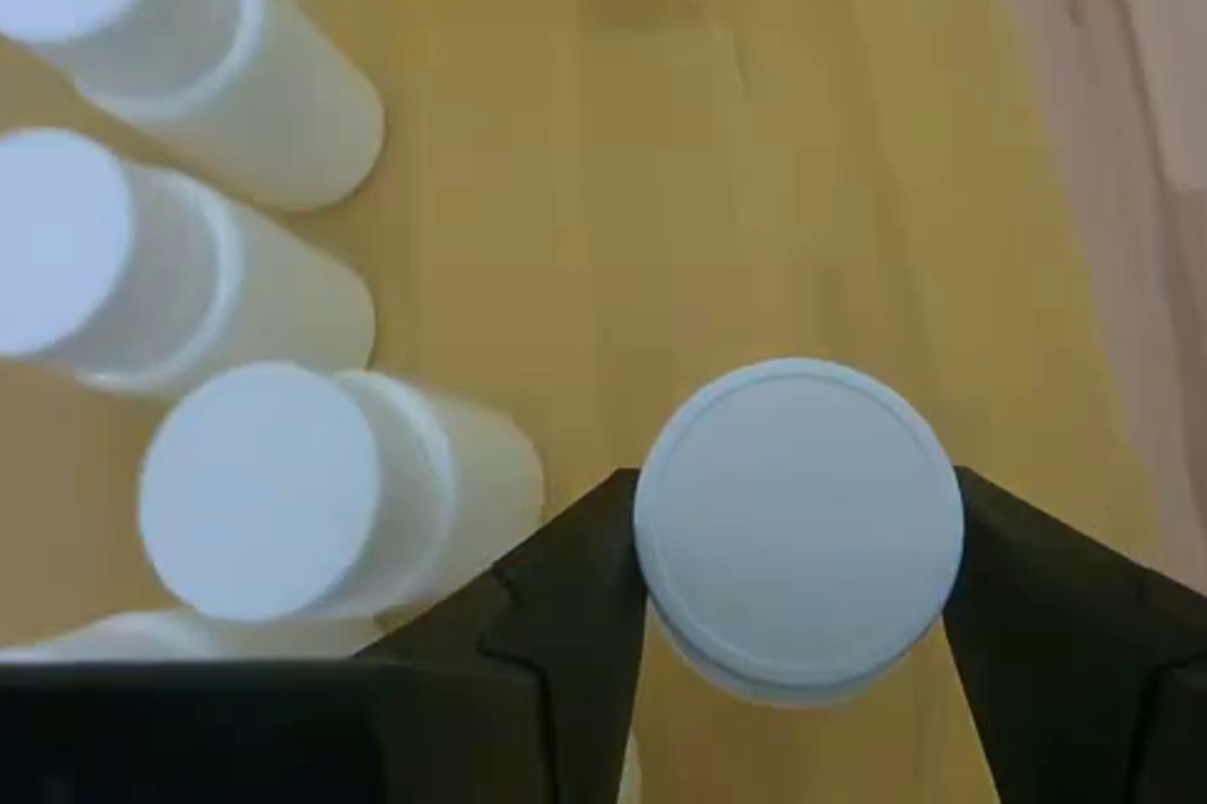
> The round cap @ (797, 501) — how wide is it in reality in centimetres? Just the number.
3.5
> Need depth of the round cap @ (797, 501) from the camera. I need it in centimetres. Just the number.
8.7
